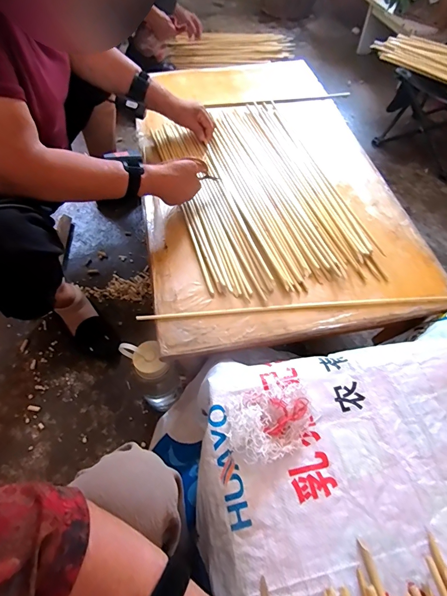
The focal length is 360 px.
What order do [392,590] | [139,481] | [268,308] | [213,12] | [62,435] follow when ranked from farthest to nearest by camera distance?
[213,12], [62,435], [268,308], [392,590], [139,481]

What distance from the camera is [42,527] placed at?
241mm

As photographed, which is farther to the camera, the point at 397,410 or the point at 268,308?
the point at 268,308

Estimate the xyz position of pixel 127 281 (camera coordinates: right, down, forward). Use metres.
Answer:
(-0.252, -0.044, 0.936)

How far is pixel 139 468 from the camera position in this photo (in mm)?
335

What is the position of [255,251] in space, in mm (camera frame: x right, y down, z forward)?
(63, -91, 697)

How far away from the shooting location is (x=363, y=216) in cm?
75.2

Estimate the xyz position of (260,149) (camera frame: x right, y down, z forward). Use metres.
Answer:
(0.090, -0.358, 0.861)

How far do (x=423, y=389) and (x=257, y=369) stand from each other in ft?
0.736

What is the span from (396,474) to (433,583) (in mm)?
103

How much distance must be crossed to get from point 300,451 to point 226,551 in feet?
0.451

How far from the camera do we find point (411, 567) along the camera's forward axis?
0.381 metres

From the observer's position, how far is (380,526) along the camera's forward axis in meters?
0.405

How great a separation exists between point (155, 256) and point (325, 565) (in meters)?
0.535

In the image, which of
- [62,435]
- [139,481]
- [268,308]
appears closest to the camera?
[139,481]

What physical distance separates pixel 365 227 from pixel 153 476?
61.6 centimetres

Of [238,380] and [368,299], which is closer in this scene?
[238,380]

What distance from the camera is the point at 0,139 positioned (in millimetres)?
481

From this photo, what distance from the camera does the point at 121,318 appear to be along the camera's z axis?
0.891 meters

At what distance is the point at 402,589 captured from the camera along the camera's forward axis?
14.67 inches

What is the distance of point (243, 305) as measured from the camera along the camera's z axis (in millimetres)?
628

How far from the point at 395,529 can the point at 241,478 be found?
17.9 cm
